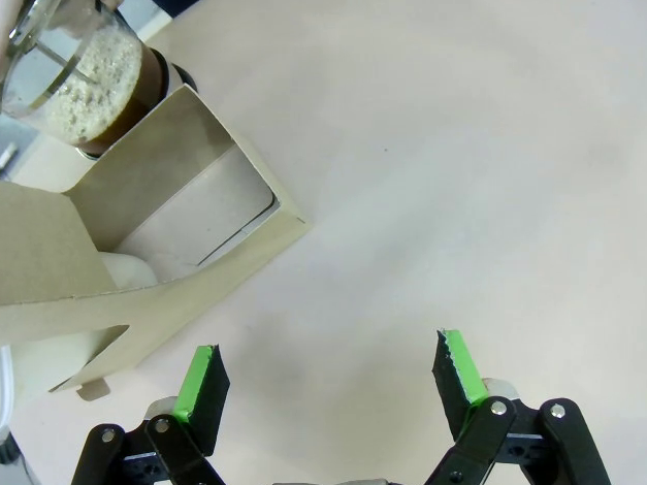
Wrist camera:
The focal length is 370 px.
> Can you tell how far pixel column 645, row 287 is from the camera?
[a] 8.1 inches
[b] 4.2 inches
a
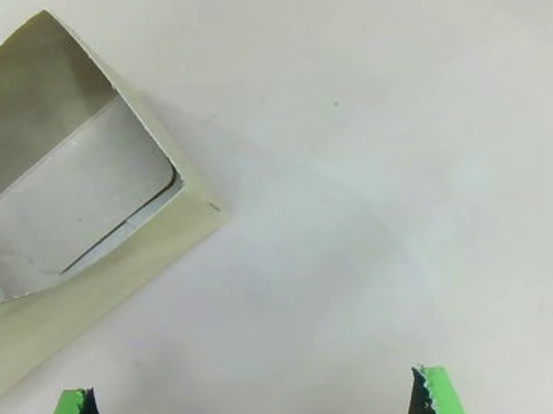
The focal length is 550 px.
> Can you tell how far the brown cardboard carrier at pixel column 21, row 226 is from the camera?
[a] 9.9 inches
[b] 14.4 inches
a
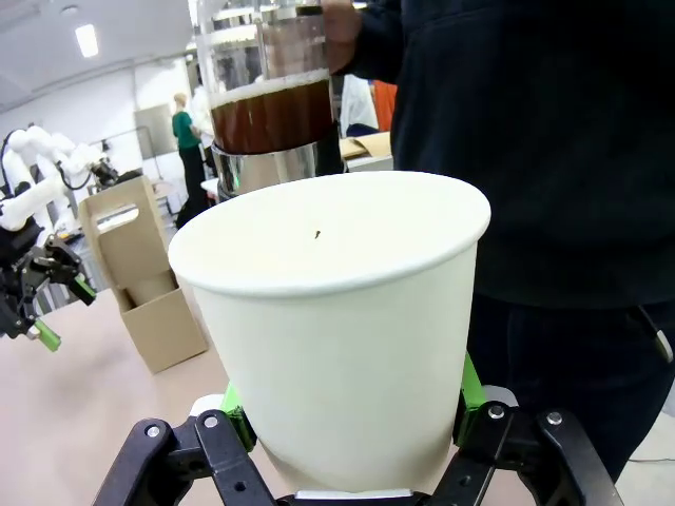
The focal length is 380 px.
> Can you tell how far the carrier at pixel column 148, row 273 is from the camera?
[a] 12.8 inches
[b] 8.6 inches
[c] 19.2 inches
c
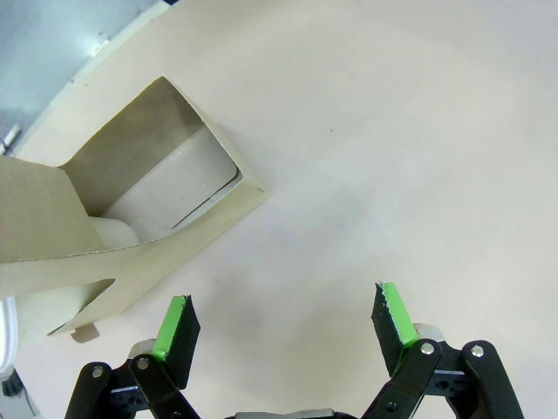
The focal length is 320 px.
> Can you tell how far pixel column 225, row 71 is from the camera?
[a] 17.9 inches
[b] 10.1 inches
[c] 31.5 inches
b
